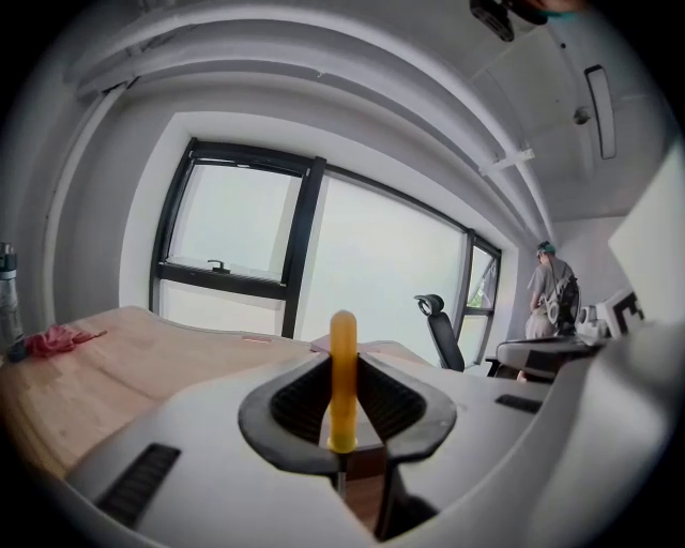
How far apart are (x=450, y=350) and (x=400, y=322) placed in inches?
20.07

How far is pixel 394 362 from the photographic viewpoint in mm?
85

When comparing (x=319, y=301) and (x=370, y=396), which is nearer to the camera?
(x=370, y=396)

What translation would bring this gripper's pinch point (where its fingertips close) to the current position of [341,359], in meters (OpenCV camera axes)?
(-0.008, 0.002, -0.012)

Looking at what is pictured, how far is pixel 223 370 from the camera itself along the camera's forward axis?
0.34 m

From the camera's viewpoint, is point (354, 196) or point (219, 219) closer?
point (219, 219)

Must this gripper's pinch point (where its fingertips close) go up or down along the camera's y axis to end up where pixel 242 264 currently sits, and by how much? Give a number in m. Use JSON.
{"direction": "up", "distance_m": 0.108}

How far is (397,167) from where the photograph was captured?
35.35 inches

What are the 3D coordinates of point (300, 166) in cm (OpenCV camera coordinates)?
(-27.2, -70.4, 93.0)

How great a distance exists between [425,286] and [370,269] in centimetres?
59.9

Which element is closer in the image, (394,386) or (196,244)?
(394,386)

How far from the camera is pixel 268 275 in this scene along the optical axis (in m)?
0.97

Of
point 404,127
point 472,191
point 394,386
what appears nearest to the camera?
point 394,386

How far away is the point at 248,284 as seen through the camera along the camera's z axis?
0.89m

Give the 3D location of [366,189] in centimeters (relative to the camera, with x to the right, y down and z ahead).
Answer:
(19.1, -64.5, 115.5)

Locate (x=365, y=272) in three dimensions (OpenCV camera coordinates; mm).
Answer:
(175, -9, 1179)

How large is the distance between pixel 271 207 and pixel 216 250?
1.458ft

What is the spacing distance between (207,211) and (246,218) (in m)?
0.28

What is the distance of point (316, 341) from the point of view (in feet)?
2.02

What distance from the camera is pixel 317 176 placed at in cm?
94.0

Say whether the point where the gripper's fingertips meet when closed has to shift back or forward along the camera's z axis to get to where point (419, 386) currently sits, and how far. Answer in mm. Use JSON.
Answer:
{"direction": "back", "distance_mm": 52}

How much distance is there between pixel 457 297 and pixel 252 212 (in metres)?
2.03

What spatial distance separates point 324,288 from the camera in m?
1.09

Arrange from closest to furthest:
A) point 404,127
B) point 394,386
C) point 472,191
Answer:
point 394,386 → point 404,127 → point 472,191

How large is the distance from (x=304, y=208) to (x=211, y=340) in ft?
2.71

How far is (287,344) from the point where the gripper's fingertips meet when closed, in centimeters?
59.1

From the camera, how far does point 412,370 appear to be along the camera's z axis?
0.07m
